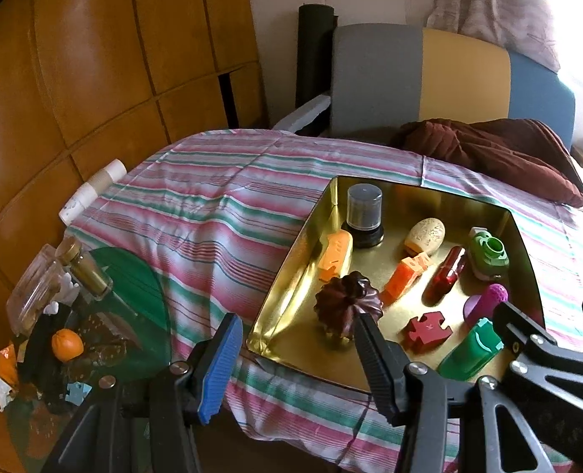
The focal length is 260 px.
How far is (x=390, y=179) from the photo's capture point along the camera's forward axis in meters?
0.43

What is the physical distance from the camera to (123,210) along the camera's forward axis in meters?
0.48

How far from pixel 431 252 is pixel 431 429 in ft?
0.88

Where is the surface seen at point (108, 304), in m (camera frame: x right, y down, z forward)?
(-0.269, 0.096, 0.296)

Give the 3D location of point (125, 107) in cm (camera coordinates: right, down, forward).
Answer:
(-55.0, -43.4, 63.9)

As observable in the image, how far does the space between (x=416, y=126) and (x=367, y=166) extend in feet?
1.16

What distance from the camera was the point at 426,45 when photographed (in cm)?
66.9

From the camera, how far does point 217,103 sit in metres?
1.04

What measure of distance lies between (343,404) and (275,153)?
496 mm

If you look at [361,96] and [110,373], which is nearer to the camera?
[110,373]

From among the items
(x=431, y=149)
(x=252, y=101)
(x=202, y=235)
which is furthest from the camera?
(x=252, y=101)

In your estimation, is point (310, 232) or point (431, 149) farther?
point (431, 149)

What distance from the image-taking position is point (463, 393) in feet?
0.20

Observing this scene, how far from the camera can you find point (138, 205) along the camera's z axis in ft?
1.57

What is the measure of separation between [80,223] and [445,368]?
29.55 inches

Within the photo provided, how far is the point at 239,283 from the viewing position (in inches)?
11.89

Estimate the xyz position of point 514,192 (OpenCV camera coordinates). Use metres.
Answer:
(0.461, -0.098, 0.377)

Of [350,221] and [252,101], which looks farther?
[252,101]

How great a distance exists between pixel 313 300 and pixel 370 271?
75mm

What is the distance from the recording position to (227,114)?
3.698ft

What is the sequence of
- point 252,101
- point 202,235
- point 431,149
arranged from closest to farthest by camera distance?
point 202,235 < point 431,149 < point 252,101

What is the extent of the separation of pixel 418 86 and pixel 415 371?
3.426 ft

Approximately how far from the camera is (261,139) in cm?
62.6
